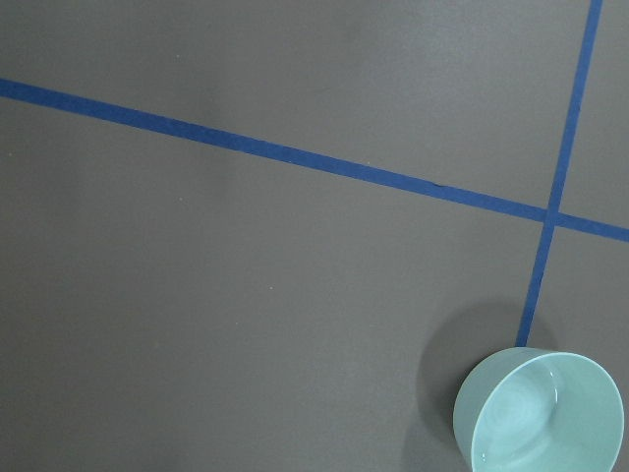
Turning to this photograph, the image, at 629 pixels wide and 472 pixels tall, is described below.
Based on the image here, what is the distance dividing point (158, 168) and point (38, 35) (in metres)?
0.099

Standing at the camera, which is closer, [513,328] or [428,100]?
[428,100]

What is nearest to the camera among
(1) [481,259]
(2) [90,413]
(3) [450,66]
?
(2) [90,413]

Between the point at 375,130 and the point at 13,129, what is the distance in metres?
0.221

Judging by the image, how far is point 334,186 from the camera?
12.05 inches

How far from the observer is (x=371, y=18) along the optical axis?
29.9 centimetres

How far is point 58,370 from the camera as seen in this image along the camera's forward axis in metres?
0.283

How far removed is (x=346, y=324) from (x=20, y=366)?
207mm

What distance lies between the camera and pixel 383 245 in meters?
0.318

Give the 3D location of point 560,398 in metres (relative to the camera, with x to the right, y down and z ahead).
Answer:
(0.190, 0.124, 0.351)

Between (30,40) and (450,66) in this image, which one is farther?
(450,66)

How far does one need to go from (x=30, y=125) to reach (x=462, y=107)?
0.275 metres

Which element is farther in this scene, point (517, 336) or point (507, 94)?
point (517, 336)

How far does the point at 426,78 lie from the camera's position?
0.311 metres

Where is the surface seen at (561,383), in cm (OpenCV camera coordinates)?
(18.9, 11.2, 34.8)

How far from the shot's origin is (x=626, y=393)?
14.71 inches

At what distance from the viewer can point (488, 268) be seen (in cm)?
33.6

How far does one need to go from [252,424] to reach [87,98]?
0.763ft

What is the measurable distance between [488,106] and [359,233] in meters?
0.129

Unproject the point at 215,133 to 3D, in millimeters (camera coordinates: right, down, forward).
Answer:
(-62, -66, 287)

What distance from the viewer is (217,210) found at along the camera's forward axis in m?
0.292

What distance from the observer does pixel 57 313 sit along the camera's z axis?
0.916ft

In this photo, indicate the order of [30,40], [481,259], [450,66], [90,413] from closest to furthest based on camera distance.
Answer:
[30,40] → [90,413] → [450,66] → [481,259]
